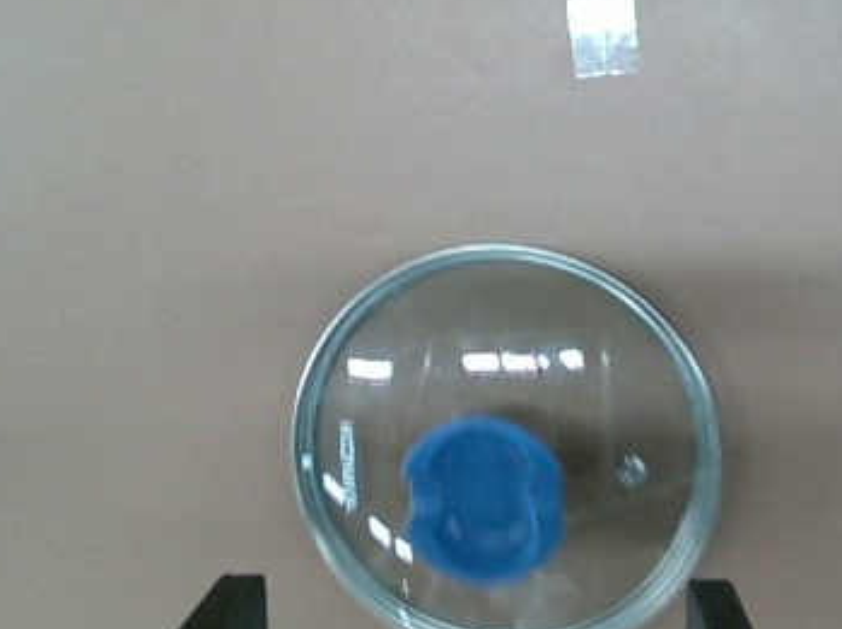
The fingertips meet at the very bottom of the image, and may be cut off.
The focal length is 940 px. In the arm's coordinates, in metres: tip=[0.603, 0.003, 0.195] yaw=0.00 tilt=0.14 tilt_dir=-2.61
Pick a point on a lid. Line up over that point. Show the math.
Lid: pixel (510, 444)
Where the gripper would land: (572, 337)
Offset right in the image ≈ -0.018 m
Offset up in the image ≈ -0.026 m
Image right, in the arm's axes = (cos(yaw), sin(yaw)) = (cos(0.00), sin(0.00)) = (1.000, 0.000)
Image up, in the arm's axes = (-sin(yaw), cos(yaw)) = (0.000, 1.000)
Move = offset right × image right + offset up × image up = -0.018 × (1.000, 0.000) + (-0.026) × (0.000, 1.000) = (-0.018, -0.026) m
New position = tip + move = (0.603, 0.003) + (-0.018, -0.026) = (0.585, -0.023) m
Length of the move = √((-0.018)² + (-0.026)²) = 0.032 m
Lined up to begin with (within 0.02 m)? 0.032 ≥ 0.02, so no
